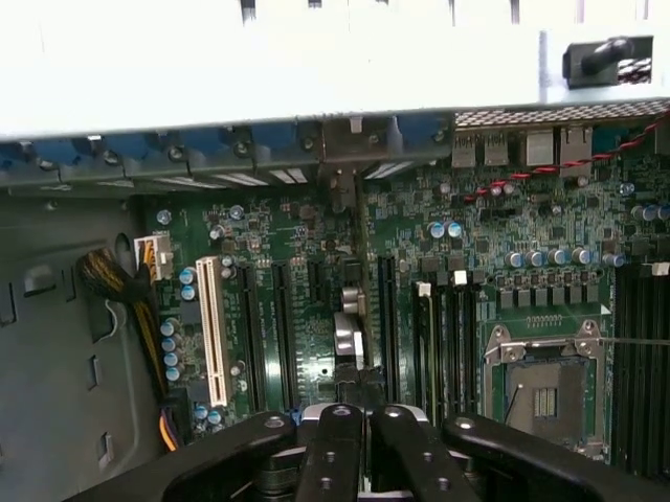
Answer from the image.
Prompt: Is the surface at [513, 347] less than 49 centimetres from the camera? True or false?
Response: True.

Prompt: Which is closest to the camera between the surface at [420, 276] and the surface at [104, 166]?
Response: surface at [104, 166]

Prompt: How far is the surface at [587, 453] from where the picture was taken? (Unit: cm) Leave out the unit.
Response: 25.5

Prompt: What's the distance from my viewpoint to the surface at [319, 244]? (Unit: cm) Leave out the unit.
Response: 23.9

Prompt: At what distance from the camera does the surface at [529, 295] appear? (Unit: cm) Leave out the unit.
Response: 23.9

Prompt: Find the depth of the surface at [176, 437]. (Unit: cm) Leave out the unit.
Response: 21.5

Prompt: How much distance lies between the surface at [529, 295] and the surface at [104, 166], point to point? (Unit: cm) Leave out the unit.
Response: 22.2

